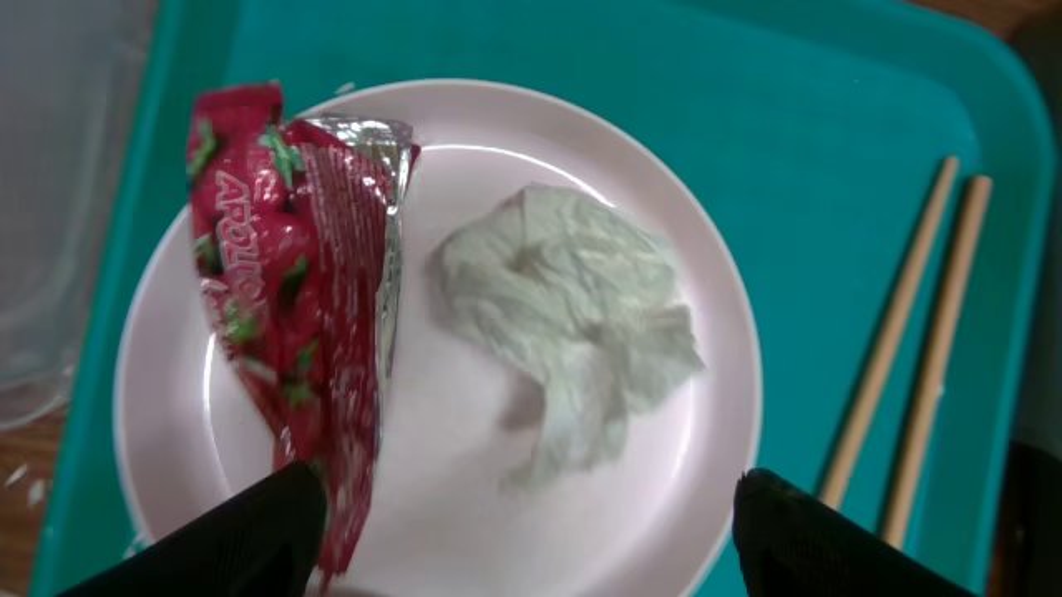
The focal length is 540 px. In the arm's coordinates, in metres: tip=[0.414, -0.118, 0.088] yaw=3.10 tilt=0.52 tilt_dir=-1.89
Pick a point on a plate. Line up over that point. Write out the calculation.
Plate: pixel (618, 533)
Going straight down, the gripper lands at: (490, 411)
Error right in the picture: about 0.044 m
Error up in the picture: about -0.041 m
Picture right, in the arm's axes = (cos(yaw), sin(yaw)) = (cos(3.10), sin(3.10)) = (-0.999, 0.042)
Picture up, in the arm's axes = (-sin(yaw), cos(yaw)) = (-0.042, -0.999)
Move = error right * picture right + error up * picture up = 0.044 * (-0.999, 0.042) + (-0.041) * (-0.042, -0.999) = (-0.042, 0.043) m
Target = tip + move = (0.414, -0.118) + (-0.042, 0.043) = (0.372, -0.075) m
Length of the move = sqrt((-0.042)^2 + 0.043^2) = 0.060 m
Lined up already (within 0.02 m)? 0.060 >= 0.02, so no
